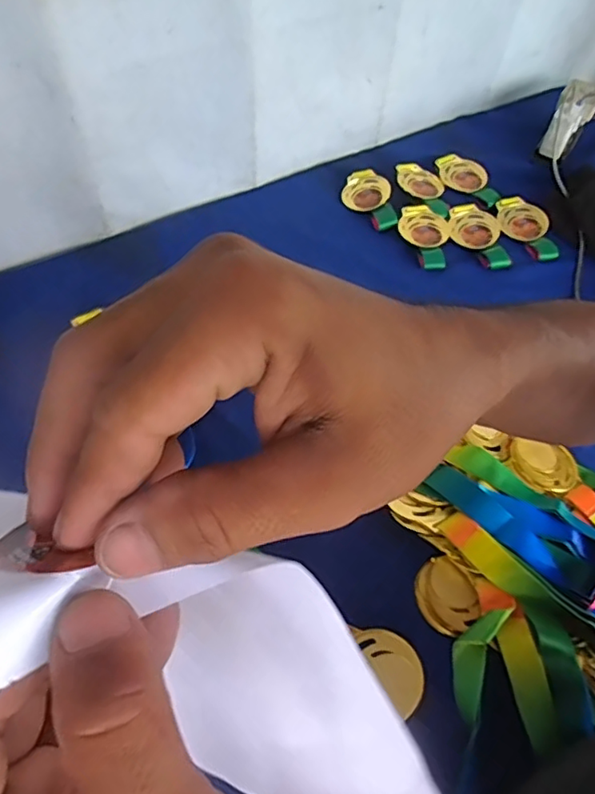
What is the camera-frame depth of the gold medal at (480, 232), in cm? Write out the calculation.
Opposite edges: (449, 213), (512, 262)
Real span parallel to the image plane ≈ 10.0 cm
Span in the image = √((512 − 449)² + (262 − 213)²) = 80 px
Focal length ≈ 570 px
Depth = focal length × real span / span in the image = 570 × 10.0 / 80 = 71.2 cm
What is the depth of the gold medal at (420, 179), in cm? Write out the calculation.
Opposite edges: (395, 169), (443, 193)
Real span parallel to the image plane ≈ 7.3 cm
Span in the image = √((443 − 395)² + (193 − 169)²) = 54 px
Depth = focal length × real span / span in the image = 570 × 7.3 / 54 = 77.1 cm
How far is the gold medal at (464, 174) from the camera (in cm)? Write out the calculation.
Opposite edges: (434, 164), (488, 182)
Real span parallel to the image plane ≈ 7.7 cm
Span in the image = √((488 − 434)² + (182 − 164)²) = 57 px
Depth = focal length × real span / span in the image = 570 × 7.7 / 57 = 77.0 cm
